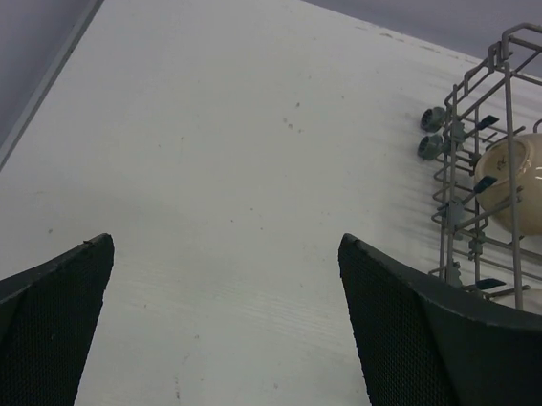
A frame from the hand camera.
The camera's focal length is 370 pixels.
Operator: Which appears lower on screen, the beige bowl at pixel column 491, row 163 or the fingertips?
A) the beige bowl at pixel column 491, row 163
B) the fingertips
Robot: B)
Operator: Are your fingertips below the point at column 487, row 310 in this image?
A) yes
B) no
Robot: B)
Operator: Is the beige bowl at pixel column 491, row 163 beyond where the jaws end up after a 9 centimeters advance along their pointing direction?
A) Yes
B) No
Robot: A)
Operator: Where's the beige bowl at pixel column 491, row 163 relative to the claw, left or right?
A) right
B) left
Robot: A)
